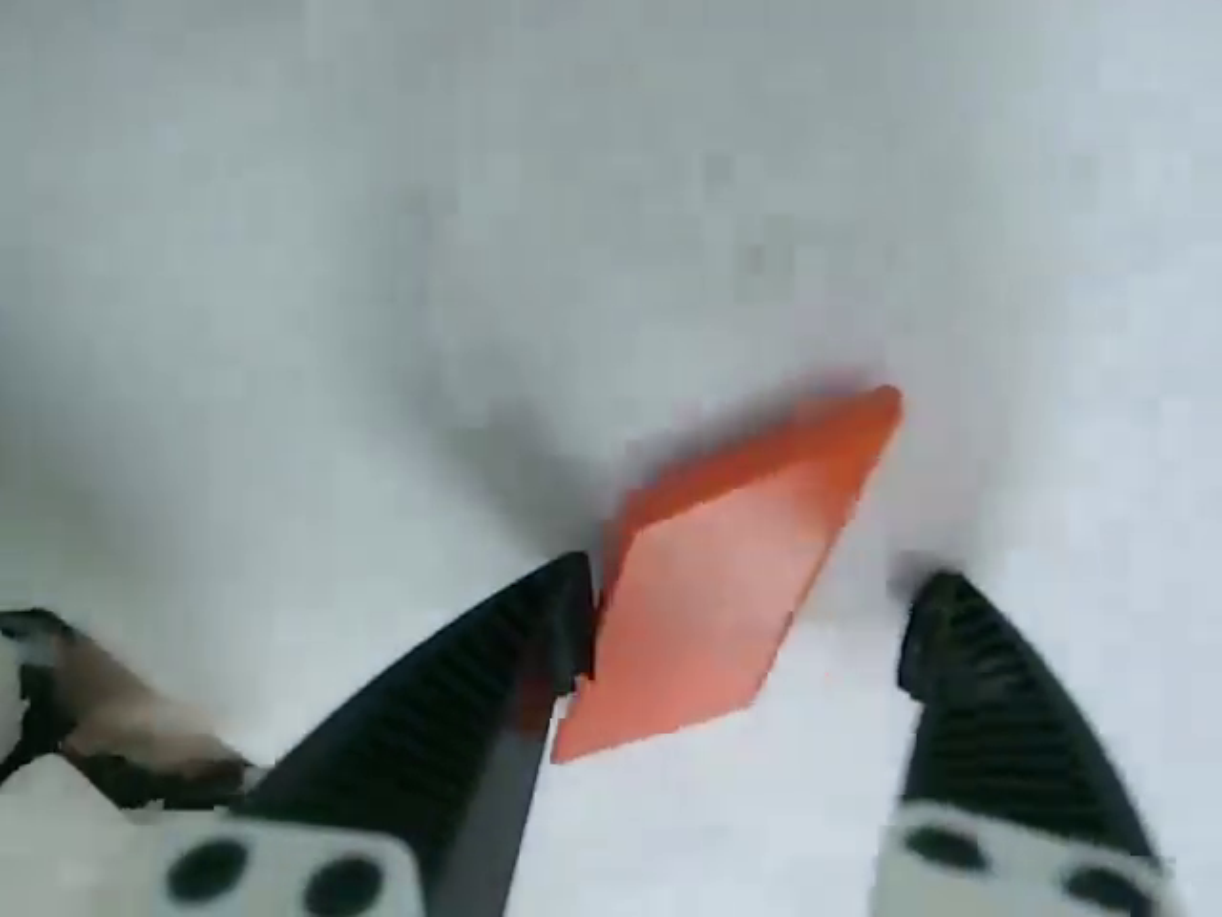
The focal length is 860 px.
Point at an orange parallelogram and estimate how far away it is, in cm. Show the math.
Position in the image: (736, 575)
Edge pixels: (617, 518), (794, 611)
Apparent size = sqrt((794 - 617)**2 + (611 - 518)**2) = 200 px
Real size ~ 3.0 cm
Depth = focal length * real size / apparent size = 860 * 3.0 / 200 = 12.9 cm
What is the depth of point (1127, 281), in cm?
10.4
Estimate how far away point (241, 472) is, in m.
0.128
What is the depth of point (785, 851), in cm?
15.9
